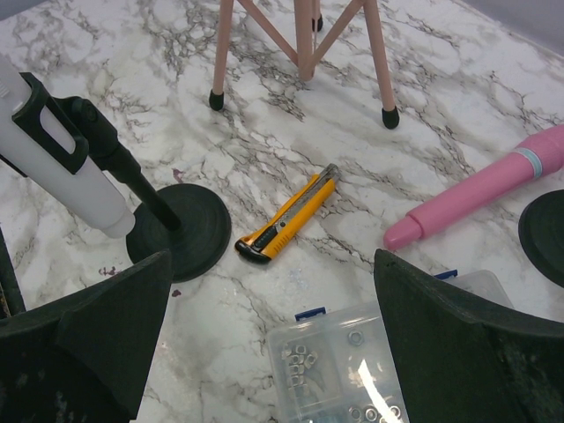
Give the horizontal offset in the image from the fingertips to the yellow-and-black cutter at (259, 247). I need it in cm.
Left: 1.9 cm.
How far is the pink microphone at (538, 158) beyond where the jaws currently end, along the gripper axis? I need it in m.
Around 0.181 m.
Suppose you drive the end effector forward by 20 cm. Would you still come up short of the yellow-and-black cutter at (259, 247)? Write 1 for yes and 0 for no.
0
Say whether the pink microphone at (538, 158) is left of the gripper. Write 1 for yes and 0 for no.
0
